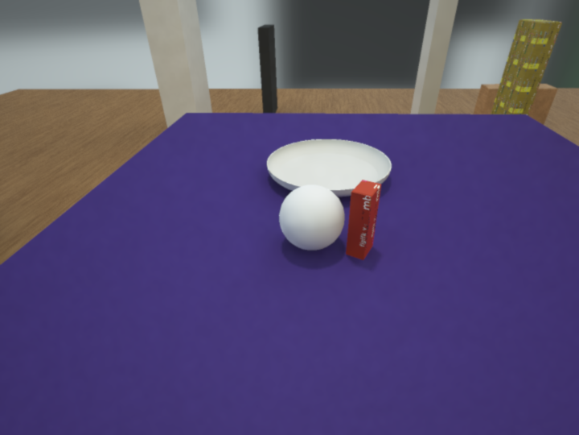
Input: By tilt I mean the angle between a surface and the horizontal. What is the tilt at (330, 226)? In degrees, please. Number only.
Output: 77
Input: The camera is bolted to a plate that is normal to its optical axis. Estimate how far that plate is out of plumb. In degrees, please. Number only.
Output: 33
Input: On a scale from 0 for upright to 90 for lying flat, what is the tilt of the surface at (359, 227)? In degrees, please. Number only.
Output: 0
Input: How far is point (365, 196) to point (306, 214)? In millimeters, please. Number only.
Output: 47
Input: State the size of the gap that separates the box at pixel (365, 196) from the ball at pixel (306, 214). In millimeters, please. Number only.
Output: 6
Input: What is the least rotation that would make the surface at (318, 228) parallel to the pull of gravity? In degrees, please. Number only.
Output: 15
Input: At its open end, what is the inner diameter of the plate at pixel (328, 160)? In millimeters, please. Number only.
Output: 148
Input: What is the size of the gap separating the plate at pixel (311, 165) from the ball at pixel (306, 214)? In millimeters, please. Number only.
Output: 38
